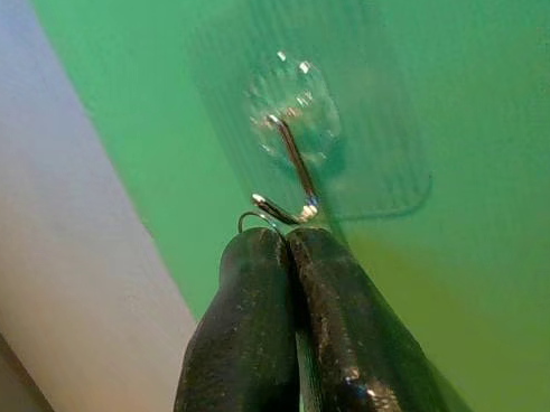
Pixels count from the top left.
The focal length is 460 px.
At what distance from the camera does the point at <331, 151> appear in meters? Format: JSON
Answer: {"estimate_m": 0.102}
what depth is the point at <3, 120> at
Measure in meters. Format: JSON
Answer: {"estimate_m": 0.241}
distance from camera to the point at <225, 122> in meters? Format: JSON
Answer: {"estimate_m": 0.118}
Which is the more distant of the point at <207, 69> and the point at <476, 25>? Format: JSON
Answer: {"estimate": "point at <207, 69>"}
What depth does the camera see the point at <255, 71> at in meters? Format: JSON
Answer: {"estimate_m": 0.104}
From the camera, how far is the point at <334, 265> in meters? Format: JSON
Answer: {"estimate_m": 0.084}
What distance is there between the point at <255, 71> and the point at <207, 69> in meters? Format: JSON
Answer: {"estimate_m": 0.016}
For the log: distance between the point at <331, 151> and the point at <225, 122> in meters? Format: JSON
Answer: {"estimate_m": 0.032}
